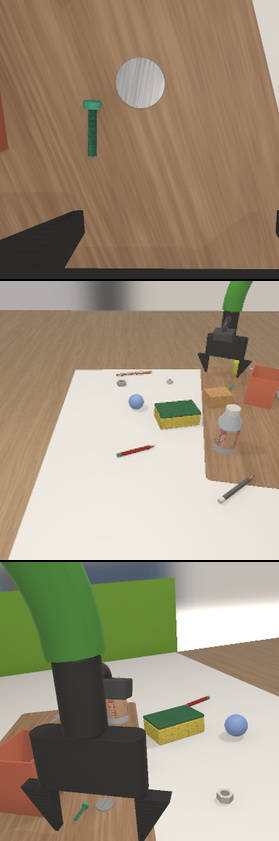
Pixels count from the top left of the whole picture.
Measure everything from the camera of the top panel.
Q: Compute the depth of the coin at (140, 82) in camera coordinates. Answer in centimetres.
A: Depth: 15.5 cm.
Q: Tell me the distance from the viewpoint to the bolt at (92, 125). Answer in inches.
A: It's about 6.2 in away.
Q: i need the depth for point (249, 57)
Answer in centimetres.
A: Around 14.7 cm.
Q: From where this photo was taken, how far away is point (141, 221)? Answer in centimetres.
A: It's about 17.3 cm away.
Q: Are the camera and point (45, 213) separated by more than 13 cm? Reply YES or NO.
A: YES
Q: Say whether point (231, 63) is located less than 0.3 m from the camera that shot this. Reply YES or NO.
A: YES
